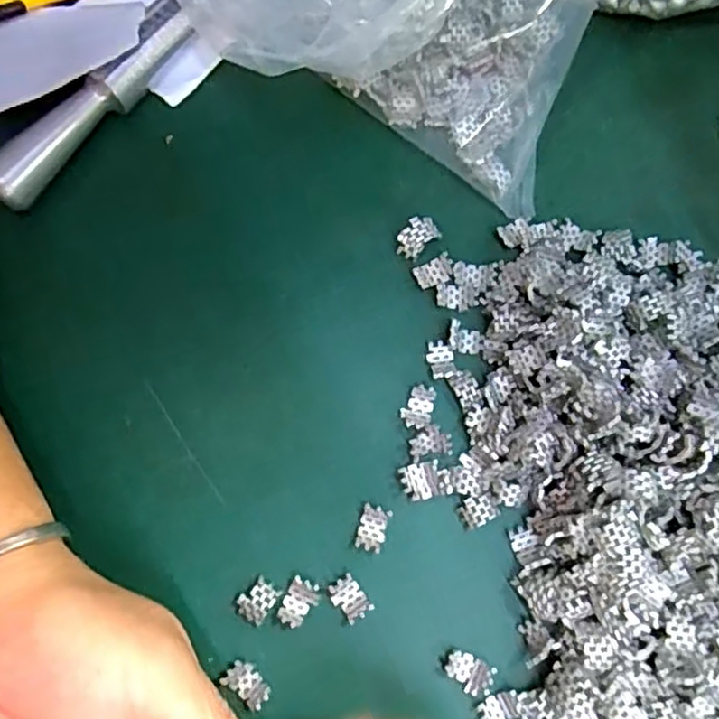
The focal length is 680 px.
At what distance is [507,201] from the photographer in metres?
0.29

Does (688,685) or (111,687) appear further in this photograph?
(688,685)

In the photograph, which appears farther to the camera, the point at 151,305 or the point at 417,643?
the point at 151,305

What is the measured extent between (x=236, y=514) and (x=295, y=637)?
0.05 metres

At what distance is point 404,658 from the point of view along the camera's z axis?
25.3 centimetres

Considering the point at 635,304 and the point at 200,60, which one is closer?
the point at 635,304

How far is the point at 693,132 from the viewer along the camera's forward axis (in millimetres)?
309

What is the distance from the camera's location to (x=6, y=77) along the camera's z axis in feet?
0.91

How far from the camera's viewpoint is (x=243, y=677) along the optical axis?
0.25 metres

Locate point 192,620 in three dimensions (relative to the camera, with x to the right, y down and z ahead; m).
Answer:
(-0.062, 0.097, 0.253)

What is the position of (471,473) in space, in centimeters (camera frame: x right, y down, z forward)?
(4.4, 4.4, 26.3)

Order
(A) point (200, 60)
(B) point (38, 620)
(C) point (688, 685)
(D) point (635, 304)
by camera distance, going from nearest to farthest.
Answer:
(B) point (38, 620), (C) point (688, 685), (D) point (635, 304), (A) point (200, 60)

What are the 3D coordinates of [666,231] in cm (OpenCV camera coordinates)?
(13.3, -5.5, 29.3)

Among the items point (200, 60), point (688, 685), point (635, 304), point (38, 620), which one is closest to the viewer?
point (38, 620)

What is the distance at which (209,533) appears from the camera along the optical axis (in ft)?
0.85

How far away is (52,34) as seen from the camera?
0.29 metres

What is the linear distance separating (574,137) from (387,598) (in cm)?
20.8

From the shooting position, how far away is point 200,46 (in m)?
0.29

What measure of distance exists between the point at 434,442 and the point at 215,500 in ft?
0.29

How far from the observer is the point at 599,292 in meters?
0.26

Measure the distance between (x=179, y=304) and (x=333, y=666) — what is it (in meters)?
0.15

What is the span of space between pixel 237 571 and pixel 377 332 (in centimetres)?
10.8

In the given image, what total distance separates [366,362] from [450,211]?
2.95 inches
